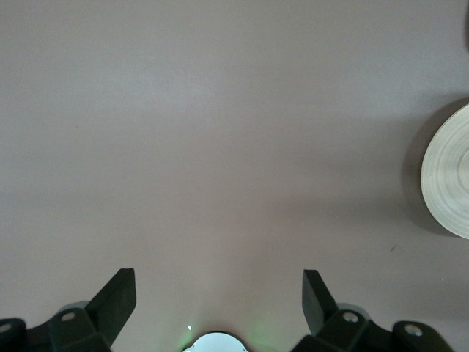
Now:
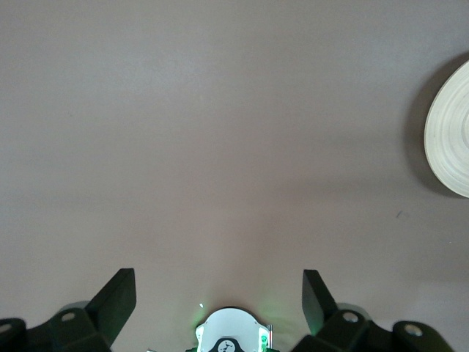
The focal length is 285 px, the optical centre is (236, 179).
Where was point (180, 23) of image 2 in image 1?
[193, 48]
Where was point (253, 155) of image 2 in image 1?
[253, 179]
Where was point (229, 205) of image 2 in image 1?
[226, 227]
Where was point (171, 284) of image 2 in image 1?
[161, 303]
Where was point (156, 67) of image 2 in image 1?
[166, 88]
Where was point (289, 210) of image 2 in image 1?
[286, 237]
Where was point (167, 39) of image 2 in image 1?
[179, 62]
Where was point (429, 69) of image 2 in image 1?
[427, 110]
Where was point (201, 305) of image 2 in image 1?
[189, 327]
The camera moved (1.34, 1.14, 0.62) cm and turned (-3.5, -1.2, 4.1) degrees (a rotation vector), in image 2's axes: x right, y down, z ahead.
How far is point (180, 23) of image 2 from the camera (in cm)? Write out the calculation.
Match in image 1: (193, 48)
Lens distortion: small
Without the rotation = (193, 48) rotated by (3.5, 1.2, -4.1) degrees = (188, 30)
Shift in x = 188 - 180 = 8 px, too small to triangulate
Estimated depth ≈ 54.4 cm
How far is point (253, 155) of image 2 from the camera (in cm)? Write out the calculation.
Match in image 1: (253, 179)
Lens distortion: small
Without the rotation = (253, 179) rotated by (3.5, 1.2, -4.1) degrees = (258, 160)
Shift in x = 258 - 253 = 5 px, too small to triangulate
Estimated depth ≈ 60.5 cm
